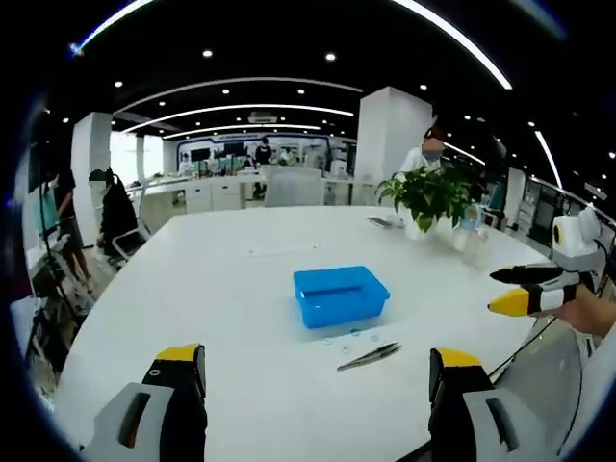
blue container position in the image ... (339, 294)
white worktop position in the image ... (232, 319)
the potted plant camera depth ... 23.7 inches
